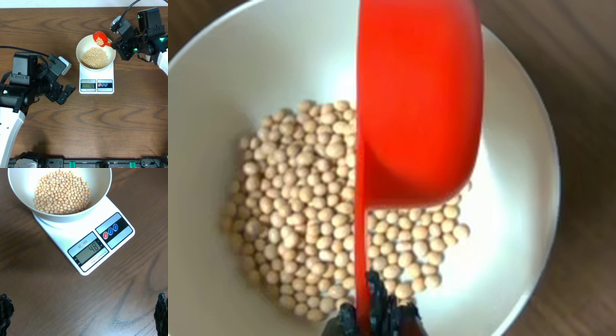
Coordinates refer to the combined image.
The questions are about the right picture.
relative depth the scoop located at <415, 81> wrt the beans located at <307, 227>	-139 mm.
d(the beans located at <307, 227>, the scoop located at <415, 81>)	154 mm.
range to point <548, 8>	325 mm.
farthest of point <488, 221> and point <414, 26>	Point <488, 221>.
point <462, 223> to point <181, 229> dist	127 mm.
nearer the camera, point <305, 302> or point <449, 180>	Point <449, 180>.
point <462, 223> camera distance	250 mm.
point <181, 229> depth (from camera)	224 mm.
